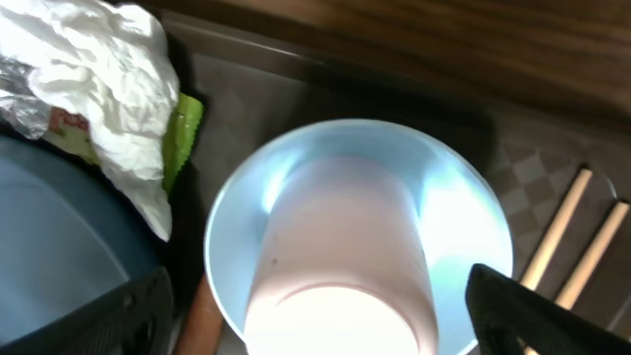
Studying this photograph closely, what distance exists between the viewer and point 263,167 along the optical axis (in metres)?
0.12

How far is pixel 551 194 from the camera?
0.526 feet

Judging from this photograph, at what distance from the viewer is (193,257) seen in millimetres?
188

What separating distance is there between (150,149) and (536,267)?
200 mm

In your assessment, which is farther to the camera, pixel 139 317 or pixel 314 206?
pixel 314 206

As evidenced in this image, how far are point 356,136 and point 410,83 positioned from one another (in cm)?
5.3

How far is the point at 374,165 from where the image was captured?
0.404ft

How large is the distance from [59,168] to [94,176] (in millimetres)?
18

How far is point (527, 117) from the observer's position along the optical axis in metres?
0.15

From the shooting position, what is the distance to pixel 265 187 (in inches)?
5.21

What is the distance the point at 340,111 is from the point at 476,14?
2.87 inches

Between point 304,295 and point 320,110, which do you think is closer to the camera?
point 304,295

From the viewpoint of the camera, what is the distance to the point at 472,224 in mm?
127

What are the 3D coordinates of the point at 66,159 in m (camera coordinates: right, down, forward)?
(-0.122, -0.009, 0.156)

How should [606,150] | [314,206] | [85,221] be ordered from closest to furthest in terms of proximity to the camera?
[314,206], [85,221], [606,150]

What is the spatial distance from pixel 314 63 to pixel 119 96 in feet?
0.28

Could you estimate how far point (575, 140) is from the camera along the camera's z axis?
152 millimetres

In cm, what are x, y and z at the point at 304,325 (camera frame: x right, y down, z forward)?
(-0.3, 3.9, 8.5)

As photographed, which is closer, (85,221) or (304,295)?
(304,295)

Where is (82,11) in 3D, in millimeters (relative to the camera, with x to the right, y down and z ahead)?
(-90, -64, 122)

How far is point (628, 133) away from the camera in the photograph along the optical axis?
0.15 m

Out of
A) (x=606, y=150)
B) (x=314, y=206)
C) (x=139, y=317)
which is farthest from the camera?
(x=606, y=150)

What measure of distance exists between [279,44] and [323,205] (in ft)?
0.29
